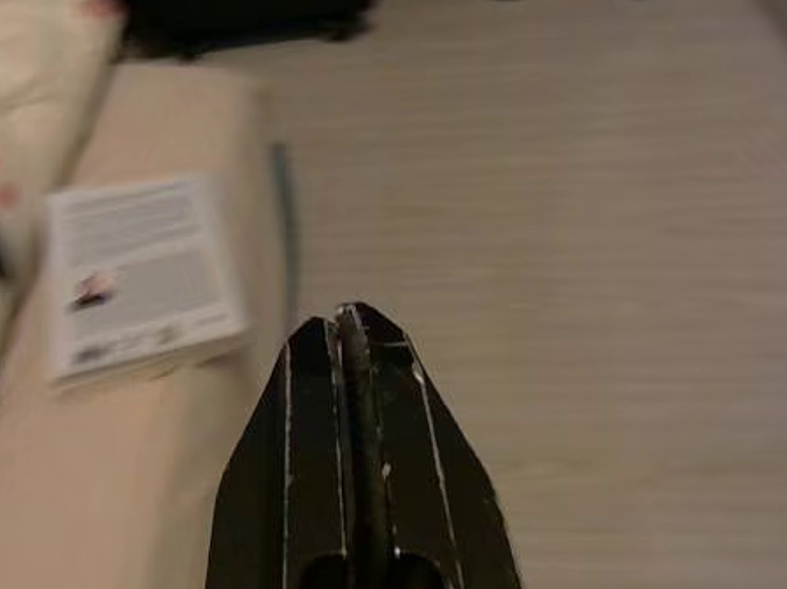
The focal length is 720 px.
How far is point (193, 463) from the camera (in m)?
0.51
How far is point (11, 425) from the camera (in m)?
0.50
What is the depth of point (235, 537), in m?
0.07
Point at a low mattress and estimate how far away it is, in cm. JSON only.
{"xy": [60, 547], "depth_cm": 43.5}
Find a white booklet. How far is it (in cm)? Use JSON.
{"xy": [142, 276], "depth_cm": 57.3}
